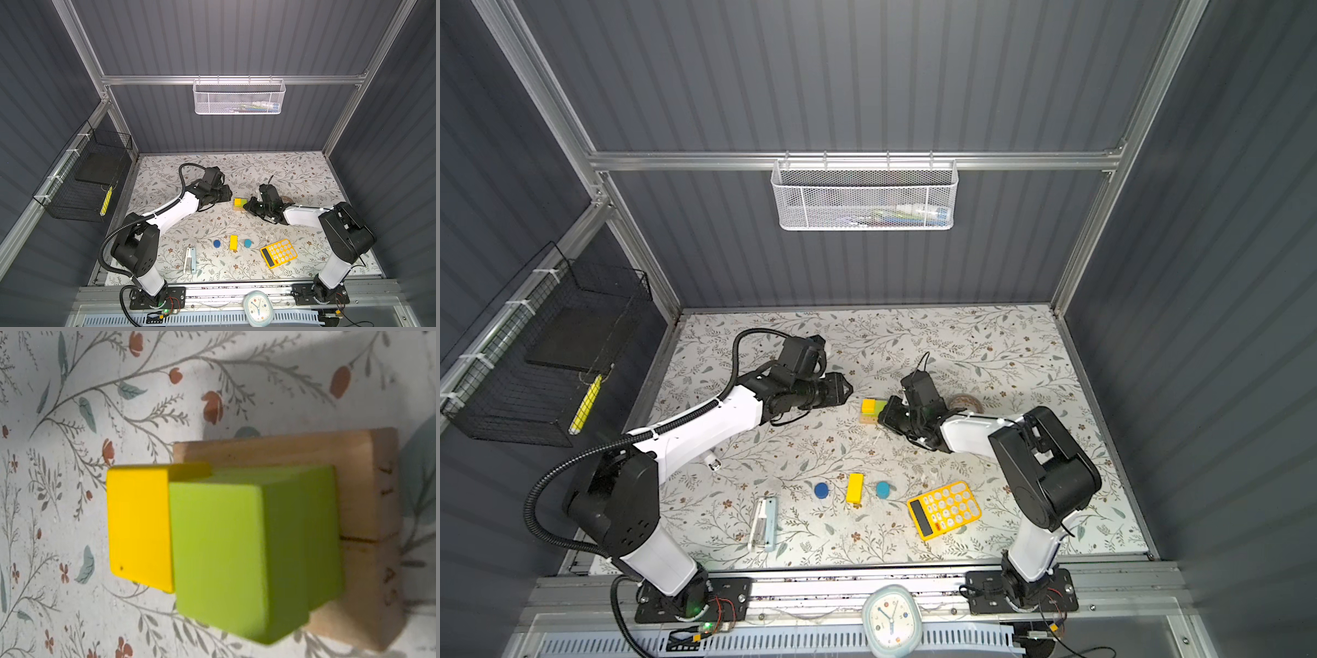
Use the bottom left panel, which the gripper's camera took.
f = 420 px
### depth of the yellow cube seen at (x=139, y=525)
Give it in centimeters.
about 11.4 centimeters

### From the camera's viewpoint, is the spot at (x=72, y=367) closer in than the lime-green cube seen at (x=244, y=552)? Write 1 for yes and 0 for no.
0

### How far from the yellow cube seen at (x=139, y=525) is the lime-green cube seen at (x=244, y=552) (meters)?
about 0.038 meters

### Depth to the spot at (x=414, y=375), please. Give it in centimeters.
about 9.9 centimeters

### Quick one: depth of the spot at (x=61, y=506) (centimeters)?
about 25.4 centimeters

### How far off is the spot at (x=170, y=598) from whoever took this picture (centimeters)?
about 18.4 centimeters

